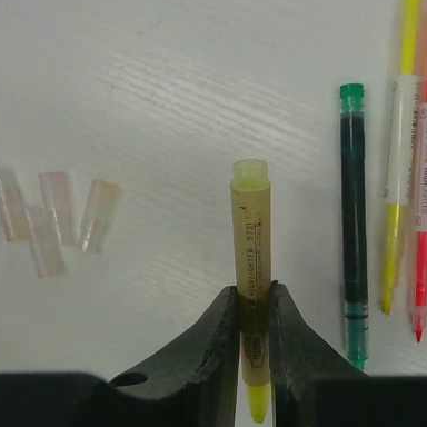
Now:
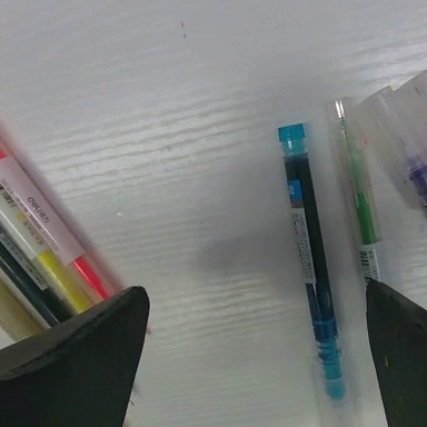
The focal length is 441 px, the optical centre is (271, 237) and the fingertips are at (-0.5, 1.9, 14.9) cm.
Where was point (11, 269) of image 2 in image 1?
[355, 195]
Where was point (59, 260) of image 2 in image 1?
[413, 223]
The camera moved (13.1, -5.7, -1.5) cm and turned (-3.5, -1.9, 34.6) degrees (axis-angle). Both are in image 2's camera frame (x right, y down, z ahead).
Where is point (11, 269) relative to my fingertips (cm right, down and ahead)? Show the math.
Match in image 1: (355, 195)
Lens distortion: small
Without the rotation = (355, 195) rotated by (3.5, 1.9, -34.6) degrees = (323, 123)
Shift in x = 323 - 11 = 312 px
Pixels from centre = 323 - 271 = 52 px
Depth = (focal length * move right - pixels from centre * move ahead) / shift = (441 * 13.1 - 52 * (-1.5)) / 312 = (5777.1 - (-78)) / 312 = 5855.1 / 312 = 18.8 cm
Right of the camera = (x - centre x) * depth / focal length = (11 - 271) * 18.8 / 441 = -11.1 cm
Down from the camera = (y - centre y) * depth / focal length = (269 - 237) * 18.8 / 441 = 1.4 cm
From the fingertips = (right, down, depth) - fingertips = (-11.1, 1.4, 18.8) - (-0.5, 1.9, 14.9) = (-10.6, -0.5, 3.9) cm
If I closed now, would that point be between the fingertips? no
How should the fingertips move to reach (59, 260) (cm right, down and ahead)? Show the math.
Match in image 1: (413, 223)
Lens distortion: small
Without the rotation = (413, 223) rotated by (3.5, 1.9, -34.6) degrees = (388, 113)
Shift in x = 388 - 59 = 329 px
Pixels from centre = 388 - 271 = 117 px
Depth = (focal length * move right - pixels from centre * move ahead) / shift = (441 * 13.1 - 117 * (-1.5)) / 329 = (5777.1 - (-175.5)) / 329 = 5952.6 / 329 = 18.1 cm
Right of the camera = (x - centre x) * depth / focal length = (59 - 271) * 18.1 / 441 = -8.7 cm
Down from the camera = (y - centre y) * depth / focal length = (260 - 237) * 18.1 / 441 = 0.9 cm
From the fingertips = (right, down, depth) - fingertips = (-8.7, 0.9, 18.1) - (-0.5, 1.9, 14.9) = (-8.2, -1.0, 3.2) cm
If I closed now, would that point be between the fingertips? no
